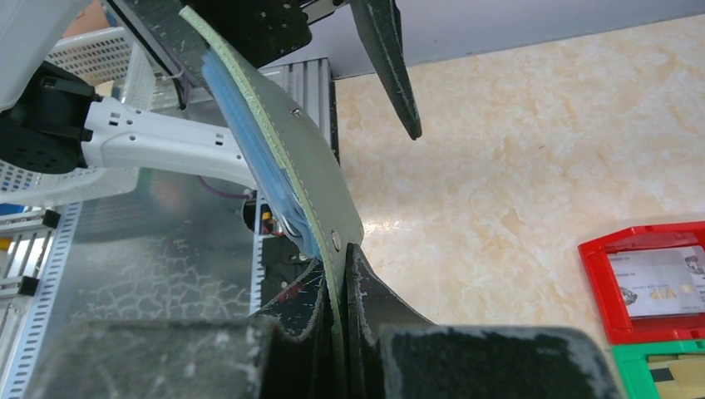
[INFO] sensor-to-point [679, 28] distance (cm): 59.8
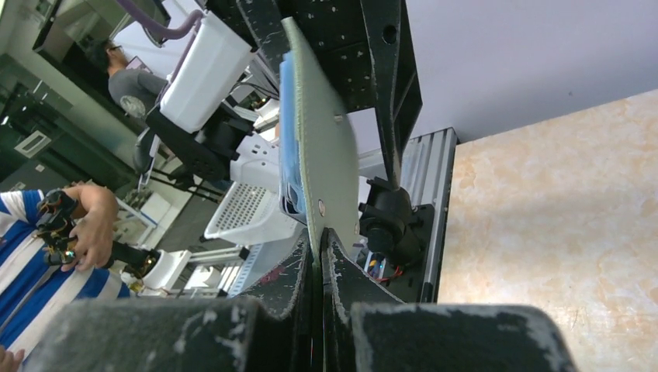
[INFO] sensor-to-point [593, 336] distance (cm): 34.5
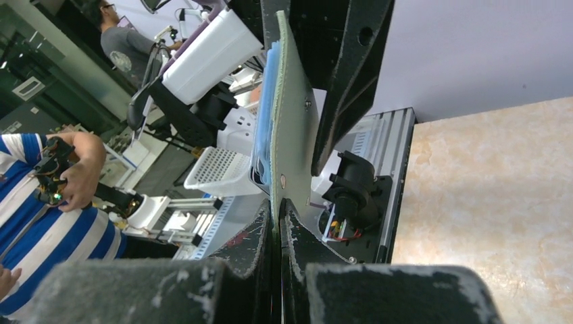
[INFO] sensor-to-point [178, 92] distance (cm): 40.4
